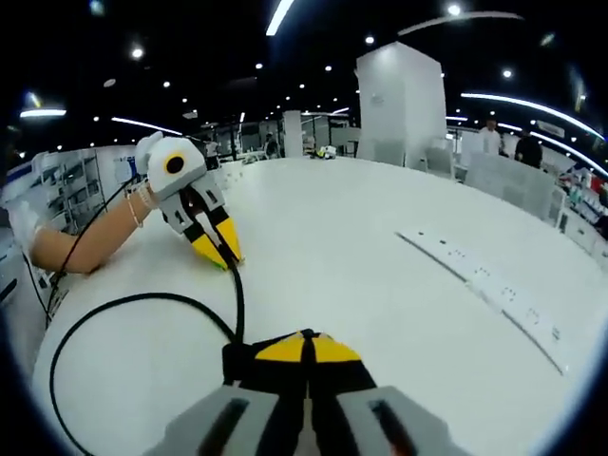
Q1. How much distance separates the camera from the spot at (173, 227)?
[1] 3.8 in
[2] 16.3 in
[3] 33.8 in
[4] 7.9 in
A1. 4

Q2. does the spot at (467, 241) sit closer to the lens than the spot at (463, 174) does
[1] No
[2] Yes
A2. 2

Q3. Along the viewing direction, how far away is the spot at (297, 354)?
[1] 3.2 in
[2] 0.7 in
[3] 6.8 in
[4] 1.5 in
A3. 1

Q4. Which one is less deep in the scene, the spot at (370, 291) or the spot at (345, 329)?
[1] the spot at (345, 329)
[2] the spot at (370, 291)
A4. 1

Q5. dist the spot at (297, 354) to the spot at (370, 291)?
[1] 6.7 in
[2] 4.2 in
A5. 2

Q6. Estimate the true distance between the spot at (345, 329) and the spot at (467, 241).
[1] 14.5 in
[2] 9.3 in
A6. 2

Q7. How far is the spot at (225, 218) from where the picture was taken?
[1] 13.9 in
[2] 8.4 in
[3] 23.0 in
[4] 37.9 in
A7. 2

